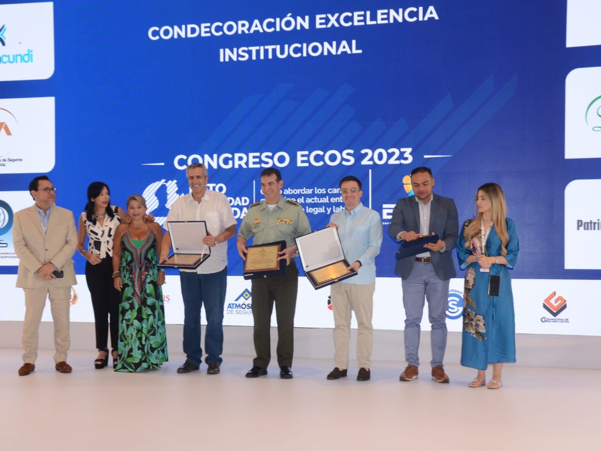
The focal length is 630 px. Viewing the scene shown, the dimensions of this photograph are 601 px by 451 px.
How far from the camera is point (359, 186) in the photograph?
5.01 metres

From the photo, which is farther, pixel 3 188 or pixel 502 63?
pixel 3 188

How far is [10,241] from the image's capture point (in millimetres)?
6862

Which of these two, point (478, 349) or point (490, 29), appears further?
point (490, 29)

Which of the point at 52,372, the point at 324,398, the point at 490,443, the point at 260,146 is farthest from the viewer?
the point at 260,146

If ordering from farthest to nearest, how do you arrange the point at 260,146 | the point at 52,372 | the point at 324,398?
1. the point at 260,146
2. the point at 52,372
3. the point at 324,398

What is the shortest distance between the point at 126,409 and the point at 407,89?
376 centimetres

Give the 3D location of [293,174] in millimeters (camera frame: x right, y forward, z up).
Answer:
(-65, 6199, 496)

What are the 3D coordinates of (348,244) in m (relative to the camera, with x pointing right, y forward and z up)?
(0.38, 4.99, -0.15)

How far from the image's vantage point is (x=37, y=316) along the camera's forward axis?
529cm

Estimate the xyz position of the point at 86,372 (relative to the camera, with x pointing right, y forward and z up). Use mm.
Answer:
(-1792, 5289, -1225)

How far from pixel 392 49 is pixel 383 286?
2.23 metres

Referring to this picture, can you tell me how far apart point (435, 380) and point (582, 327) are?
160cm

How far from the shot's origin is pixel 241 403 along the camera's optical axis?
4.10 m

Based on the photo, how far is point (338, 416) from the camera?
3.78 m

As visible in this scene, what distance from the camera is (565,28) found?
18.3ft

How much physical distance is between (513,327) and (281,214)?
1.95m

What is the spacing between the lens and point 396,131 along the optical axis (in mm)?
5948

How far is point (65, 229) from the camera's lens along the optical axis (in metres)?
5.32

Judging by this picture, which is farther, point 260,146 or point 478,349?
point 260,146

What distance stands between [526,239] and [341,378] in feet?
7.03

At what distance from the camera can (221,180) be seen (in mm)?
6378

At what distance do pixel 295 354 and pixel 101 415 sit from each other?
2630mm
